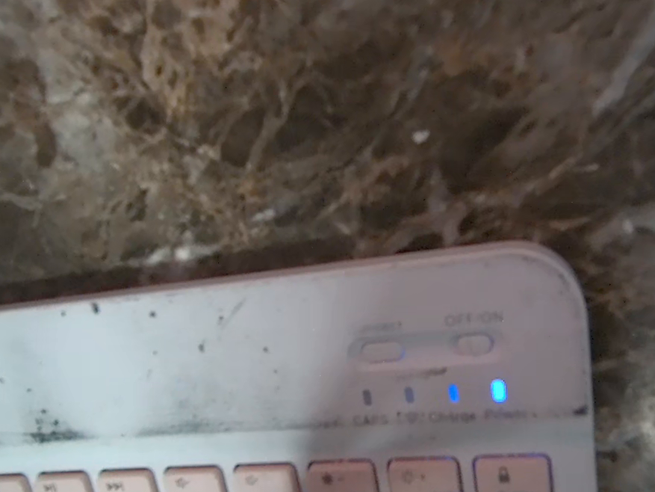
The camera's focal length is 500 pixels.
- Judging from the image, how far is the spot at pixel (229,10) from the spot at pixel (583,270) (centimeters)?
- 7.4 cm
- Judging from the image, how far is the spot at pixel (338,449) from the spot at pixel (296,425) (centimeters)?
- 1.0 cm
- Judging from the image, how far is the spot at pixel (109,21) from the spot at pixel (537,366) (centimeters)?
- 9.7 cm
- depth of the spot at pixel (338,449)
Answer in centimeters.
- 9.8 cm
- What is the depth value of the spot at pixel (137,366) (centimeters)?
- 11.3 cm
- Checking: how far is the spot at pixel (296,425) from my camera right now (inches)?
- 4.0 in
